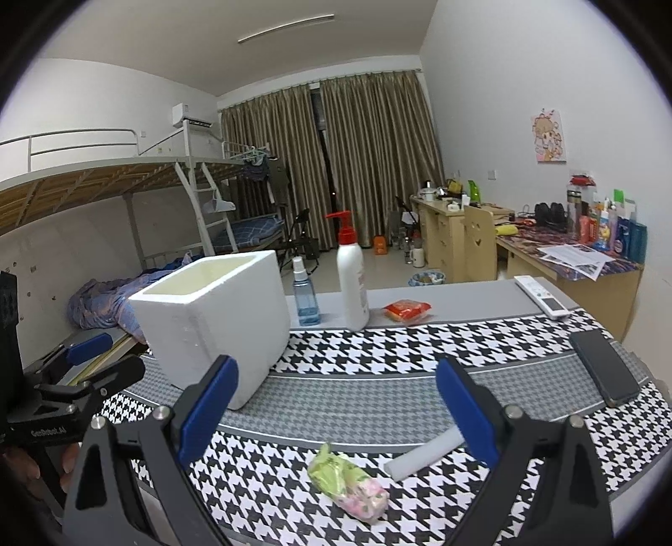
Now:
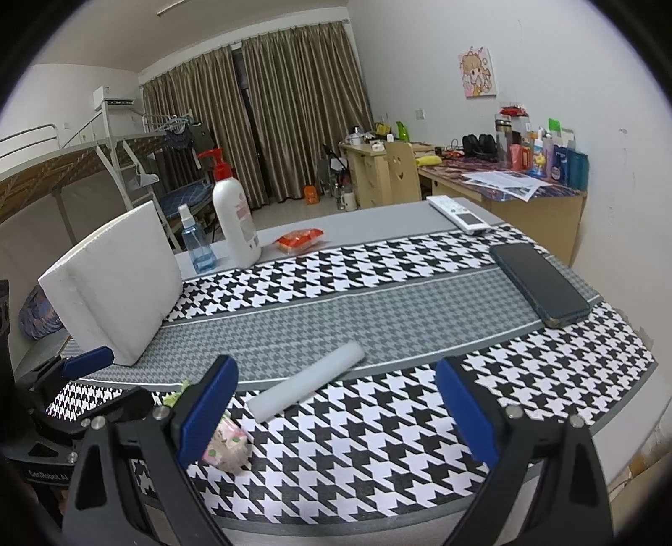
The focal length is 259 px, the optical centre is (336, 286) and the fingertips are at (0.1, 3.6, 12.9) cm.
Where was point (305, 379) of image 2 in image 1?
[436, 446]
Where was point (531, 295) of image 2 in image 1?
[599, 379]
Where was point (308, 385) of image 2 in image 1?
[438, 452]
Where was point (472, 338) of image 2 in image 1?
[556, 416]
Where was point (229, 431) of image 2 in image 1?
[372, 488]
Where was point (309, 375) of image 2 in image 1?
[439, 444]
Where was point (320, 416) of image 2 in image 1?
[447, 476]
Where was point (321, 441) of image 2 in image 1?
[449, 495]
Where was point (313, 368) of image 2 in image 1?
[442, 438]
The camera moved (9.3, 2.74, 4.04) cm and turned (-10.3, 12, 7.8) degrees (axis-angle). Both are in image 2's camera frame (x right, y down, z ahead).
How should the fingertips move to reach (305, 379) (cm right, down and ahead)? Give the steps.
In image 1: (436, 446)
Lens distortion: too large to triangulate
Depth ~ 19.7 cm
Right of the camera ~ -2.5 cm
Down from the camera ~ 7.5 cm
From the fingertips = (right, down, depth) - fingertips = (-2.5, 7.5, 19.7) - (0.1, 3.6, 12.9) = (-2.6, 3.9, 6.8) cm
Would the fingertips close on that exact spot? no
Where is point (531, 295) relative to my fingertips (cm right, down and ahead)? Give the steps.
In image 1: (599, 379)
Lens distortion: too large to triangulate
Depth ~ 22.0 cm
Right of the camera ~ 21.2 cm
Down from the camera ~ 1.0 cm
From the fingertips = (right, down, depth) - fingertips = (21.2, 1.0, 22.0) - (0.1, 3.6, 12.9) = (21.1, -2.6, 9.1) cm
Would the fingertips close on that exact spot? no
